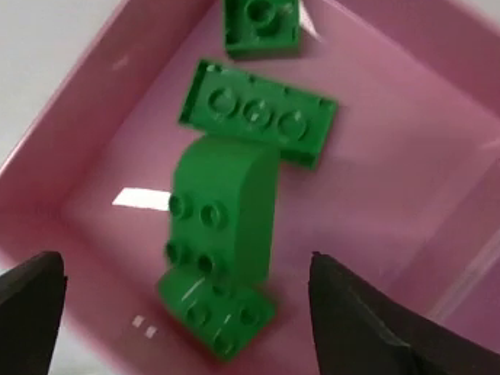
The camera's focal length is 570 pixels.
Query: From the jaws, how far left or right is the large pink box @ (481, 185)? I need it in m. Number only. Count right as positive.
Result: +0.121
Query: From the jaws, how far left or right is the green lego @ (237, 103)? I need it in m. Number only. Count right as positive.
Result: +0.019
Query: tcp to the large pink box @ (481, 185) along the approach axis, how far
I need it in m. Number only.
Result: 0.076
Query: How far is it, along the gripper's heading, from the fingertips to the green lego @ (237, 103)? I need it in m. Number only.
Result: 0.112
